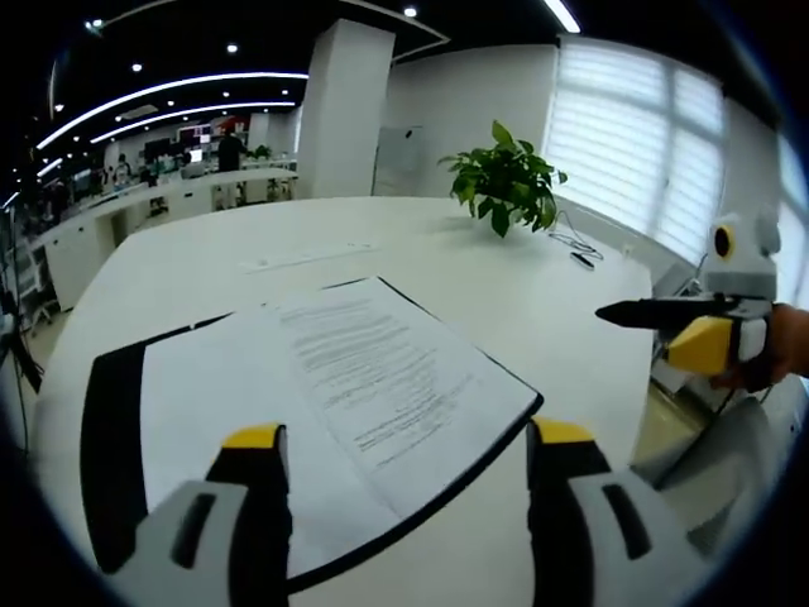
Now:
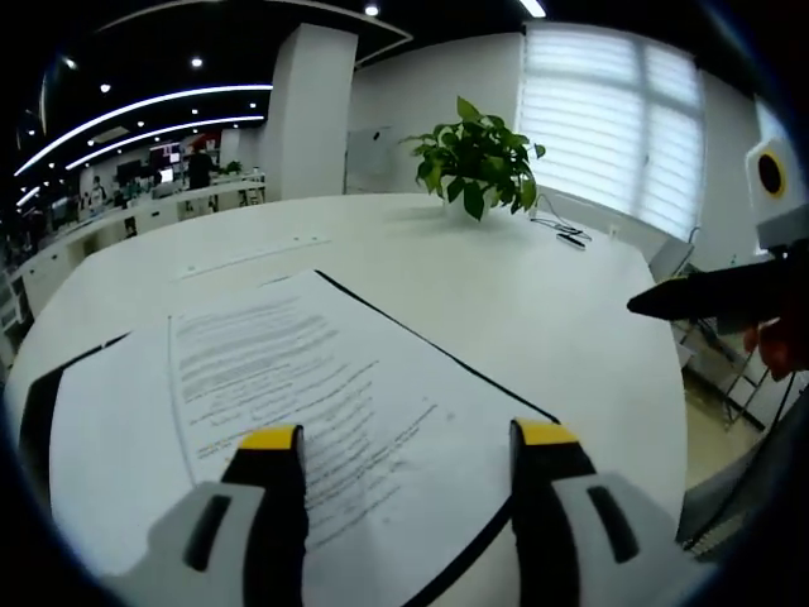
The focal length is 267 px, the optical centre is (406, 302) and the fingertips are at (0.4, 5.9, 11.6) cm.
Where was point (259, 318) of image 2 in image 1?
[347, 313]
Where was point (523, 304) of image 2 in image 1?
[533, 317]
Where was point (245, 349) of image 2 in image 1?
[343, 336]
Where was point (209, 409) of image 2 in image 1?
[327, 375]
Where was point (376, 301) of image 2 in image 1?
[427, 306]
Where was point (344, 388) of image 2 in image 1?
[416, 364]
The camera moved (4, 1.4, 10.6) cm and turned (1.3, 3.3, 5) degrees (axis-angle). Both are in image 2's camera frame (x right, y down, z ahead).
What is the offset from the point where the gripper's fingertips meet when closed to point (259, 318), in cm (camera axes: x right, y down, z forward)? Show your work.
Match in image 1: (347, 313)
Lens distortion: too large to triangulate
Depth: about 21.1 cm
Right of the camera: about -13.1 cm
Down from the camera: about 1.4 cm
From the fingertips = (right, down, depth) - fingertips = (-13.1, 1.4, 21.1) - (0.4, 5.9, 11.6) = (-13.5, -4.5, 9.5) cm
Is that point where the fingertips would close? no
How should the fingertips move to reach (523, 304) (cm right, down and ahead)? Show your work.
Match in image 1: (533, 317)
Lens distortion: small
With the camera's turn undone = (533, 317) rotated by (-1.3, -3.3, -5) degrees = (516, 312)
Disparity in y = 312 - 304 = 8 px, too small to triangulate
Depth: about 30.4 cm
Right of the camera: about 14.4 cm
Down from the camera: about 0.2 cm
From the fingertips = (right, down, depth) - fingertips = (14.4, 0.2, 30.4) - (0.4, 5.9, 11.6) = (14.0, -5.7, 18.8) cm
Is that point where the fingertips would close? no
